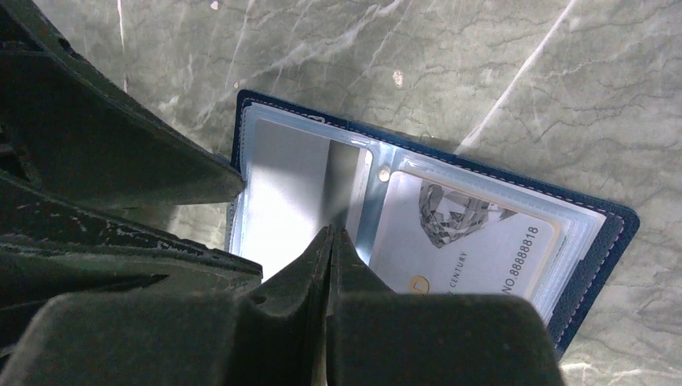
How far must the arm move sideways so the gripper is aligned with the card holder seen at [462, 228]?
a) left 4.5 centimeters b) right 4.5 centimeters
b
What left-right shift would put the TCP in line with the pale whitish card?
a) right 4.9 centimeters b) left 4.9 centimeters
a
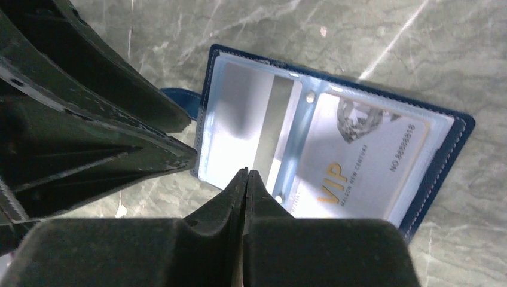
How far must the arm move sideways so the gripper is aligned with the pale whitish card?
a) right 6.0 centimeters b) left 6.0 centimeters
a
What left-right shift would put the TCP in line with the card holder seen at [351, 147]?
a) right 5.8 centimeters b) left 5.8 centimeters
a
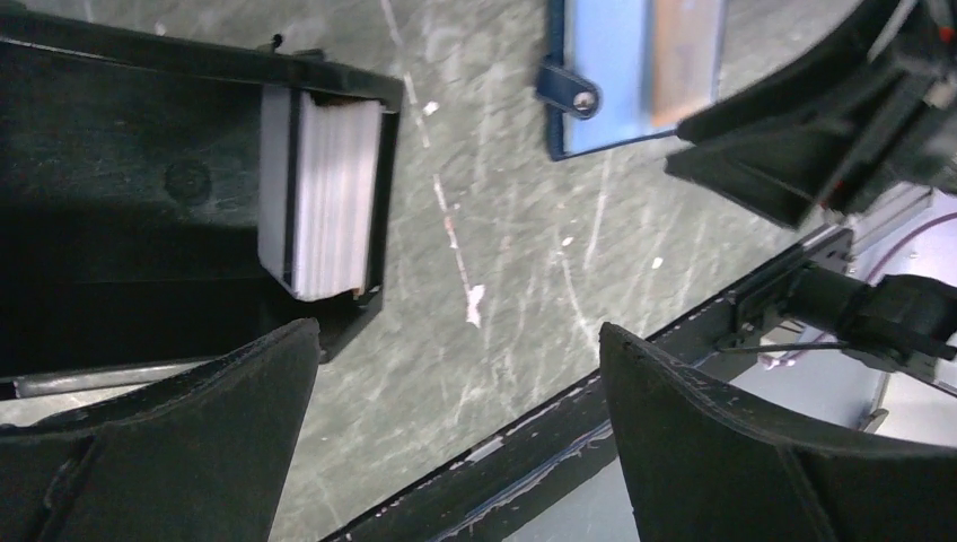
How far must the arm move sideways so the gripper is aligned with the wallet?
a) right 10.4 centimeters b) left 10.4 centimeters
a
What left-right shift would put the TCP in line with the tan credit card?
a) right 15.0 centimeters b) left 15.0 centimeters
a
